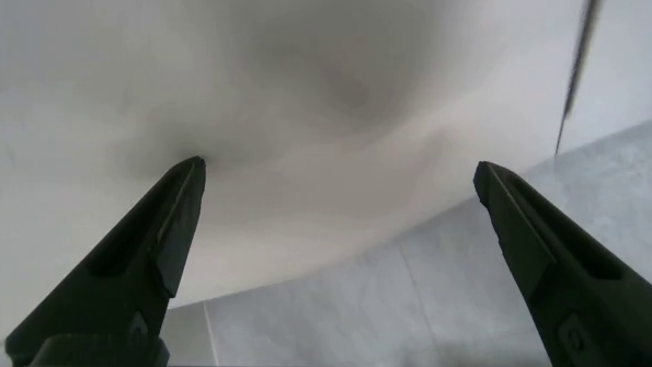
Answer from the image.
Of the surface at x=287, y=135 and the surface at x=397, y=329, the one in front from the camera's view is the surface at x=287, y=135.
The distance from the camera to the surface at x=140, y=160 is 142 mm.
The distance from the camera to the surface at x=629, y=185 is 478 mm.
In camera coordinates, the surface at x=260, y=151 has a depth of 169 mm.
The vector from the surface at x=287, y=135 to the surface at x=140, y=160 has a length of 63 mm.
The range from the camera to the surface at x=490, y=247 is 572 mm.
